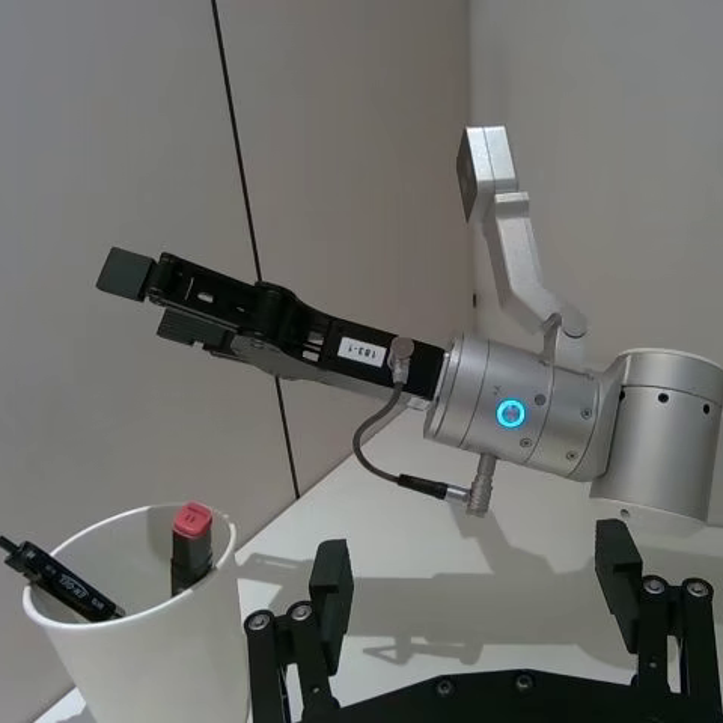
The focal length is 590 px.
The real width of the red-capped pen is roughly 0.015 m.
As the crow flies, the red-capped pen at [190, 538] to the cup at [133, 655] is 0.057 m.
Judging by eye, the cup is 0.242 m from the camera.
